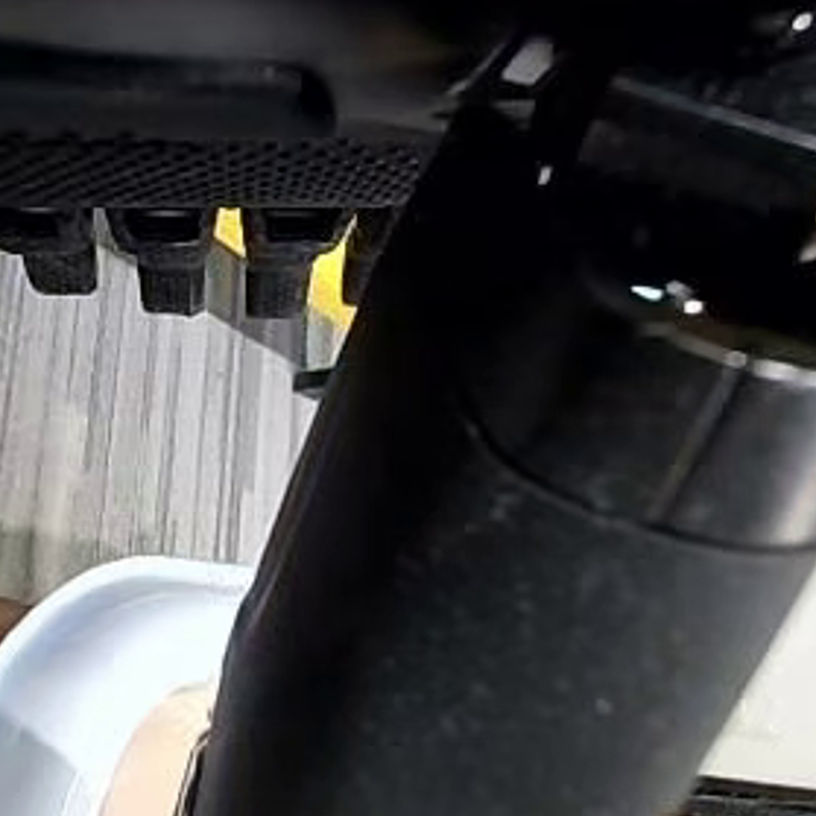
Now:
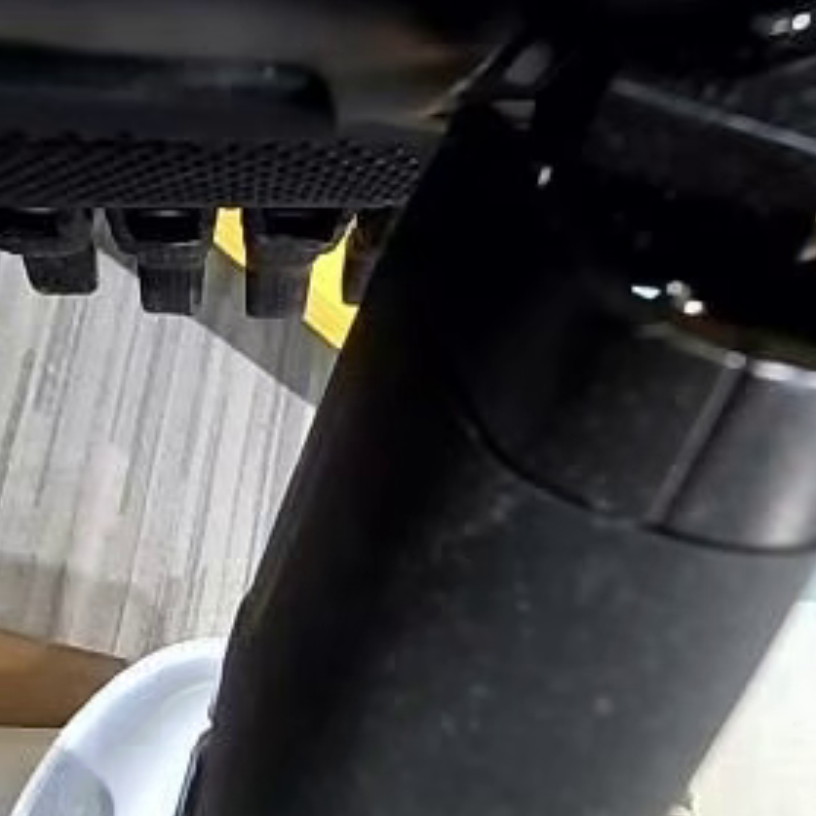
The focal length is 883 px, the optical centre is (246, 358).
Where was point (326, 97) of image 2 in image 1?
on the gripper
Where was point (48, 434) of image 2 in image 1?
[2, 399]
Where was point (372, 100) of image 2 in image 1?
on the gripper
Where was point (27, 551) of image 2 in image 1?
out of view
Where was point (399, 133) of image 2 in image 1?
on the gripper
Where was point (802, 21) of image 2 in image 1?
on the gripper
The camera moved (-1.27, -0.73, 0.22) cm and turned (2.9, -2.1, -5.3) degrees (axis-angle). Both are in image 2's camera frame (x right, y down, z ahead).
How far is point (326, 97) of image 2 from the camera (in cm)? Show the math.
Same point in image 1: it moves with the camera, so can't triangulate
Depth by eye ≈ 6.2 cm
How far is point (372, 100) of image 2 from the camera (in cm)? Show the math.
Same point in image 1: it moves with the camera, so can't triangulate
Depth by eye ≈ 6.1 cm
